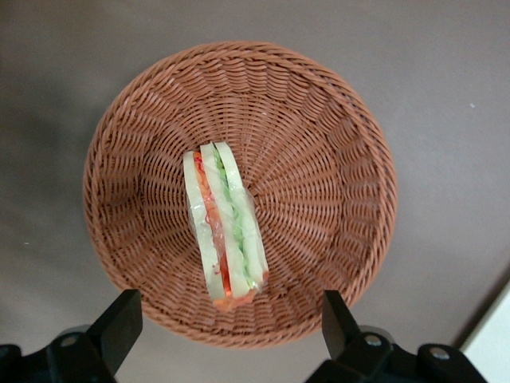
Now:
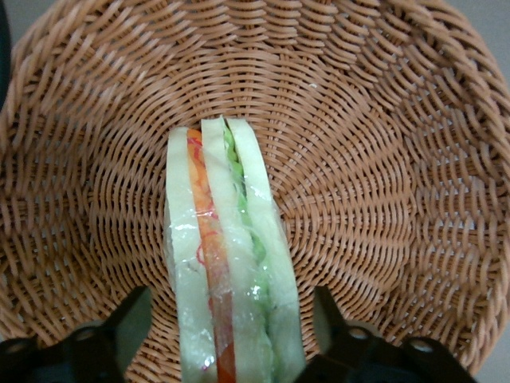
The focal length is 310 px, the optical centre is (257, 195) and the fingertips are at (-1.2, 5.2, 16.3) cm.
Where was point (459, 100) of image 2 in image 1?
[344, 115]
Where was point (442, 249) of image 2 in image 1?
[357, 202]
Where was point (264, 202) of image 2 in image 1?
[238, 189]
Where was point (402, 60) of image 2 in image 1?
[310, 95]
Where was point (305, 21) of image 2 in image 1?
[251, 80]
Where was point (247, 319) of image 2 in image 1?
[230, 243]
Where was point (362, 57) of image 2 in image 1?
[289, 94]
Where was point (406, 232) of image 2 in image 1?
[337, 195]
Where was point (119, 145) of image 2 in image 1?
[155, 166]
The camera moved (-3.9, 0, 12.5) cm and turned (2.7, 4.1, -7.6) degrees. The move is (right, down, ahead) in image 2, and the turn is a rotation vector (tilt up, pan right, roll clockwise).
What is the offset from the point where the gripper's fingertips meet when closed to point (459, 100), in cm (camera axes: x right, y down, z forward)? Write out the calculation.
Match in image 1: (344, 115)
Lens distortion: small
With the camera's turn undone = (344, 115) rotated by (-2.7, -4.1, 7.6) degrees = (328, 142)
Parallax in x = 328 - 459 = -131 px
Pixels from centre = 328 - 257 = 71 px
Depth = (focal length * move right - pixels from centre * move ahead) / parallax = (310 * (-3.9) - 71 * 12.5) / (-131) = (-1209 - 887.5) / (-131) = -2096.5 / (-131) = 16.0 cm
Right of the camera = (x - centre x) * depth / focal length = (459 - 257) * 16.0 / 310 = 10.4 cm
Down from the camera = (y - centre y) * depth / focal length = (100 - 195) * 16.0 / 310 = -4.9 cm
From the fingertips = (right, down, depth) - fingertips = (10.4, -4.9, 16.0) - (-1.2, 5.2, 16.3) = (11.6, -10.1, -0.3) cm
Between the fingers? no
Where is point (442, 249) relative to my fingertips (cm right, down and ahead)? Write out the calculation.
Match in image 1: (357, 202)
Lens distortion: small
With the camera's turn undone = (357, 202) rotated by (-2.7, -4.1, 7.6) degrees = (331, 228)
Parallax in x = 331 - 442 = -111 px
Pixels from centre = 331 - 257 = 74 px
Depth = (focal length * move right - pixels from centre * move ahead) / parallax = (310 * (-3.9) - 74 * 12.5) / (-111) = (-1209 - 925) / (-111) = -2134 / (-111) = 19.2 cm
Right of the camera: about 11.6 cm
Down from the camera: about 3.4 cm
From the fingertips = (right, down, depth) - fingertips = (11.6, 3.4, 19.2) - (-1.2, 5.2, 16.3) = (12.8, -1.8, 2.9) cm
Between the fingers? no
